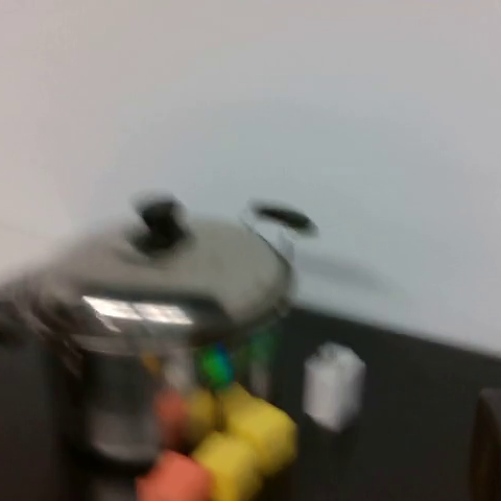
Prompt: Give me the longest visible dimension of the lid at (170, 279). Reply in plain English.
Response: I make the lid at (170, 279) about 20.9 cm.

Prompt: Estimate depth: the pot at (170, 302). Reply in plain English.
Response: Roughly 47.8 cm from the viewpoint.

Prompt: depth of the lid at (170, 279)
Reply in plain English.
Response: I'd estimate 51.0 cm.

